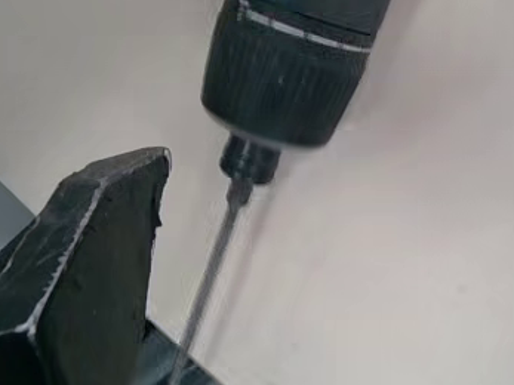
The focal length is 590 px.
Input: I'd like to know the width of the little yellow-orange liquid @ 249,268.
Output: No little yellow-orange liquid in this image
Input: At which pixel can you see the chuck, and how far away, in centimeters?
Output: 249,159, 15.1 cm
